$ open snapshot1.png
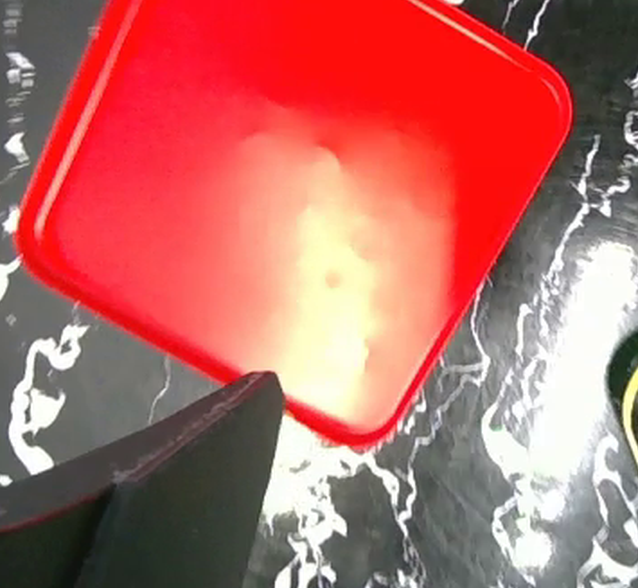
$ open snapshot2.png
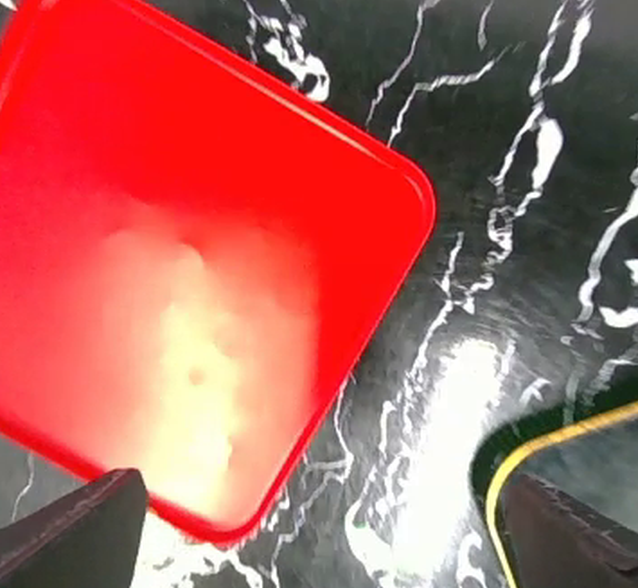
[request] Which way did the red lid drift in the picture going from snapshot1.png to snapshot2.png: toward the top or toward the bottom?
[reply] toward the bottom
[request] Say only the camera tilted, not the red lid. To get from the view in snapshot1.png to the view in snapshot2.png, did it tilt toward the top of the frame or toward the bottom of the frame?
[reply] toward the top of the frame
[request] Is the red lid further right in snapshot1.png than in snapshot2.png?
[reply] yes
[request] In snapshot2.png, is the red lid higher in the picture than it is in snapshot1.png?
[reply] no
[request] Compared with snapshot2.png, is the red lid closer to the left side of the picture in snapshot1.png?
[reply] no
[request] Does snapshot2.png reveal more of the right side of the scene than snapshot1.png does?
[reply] yes
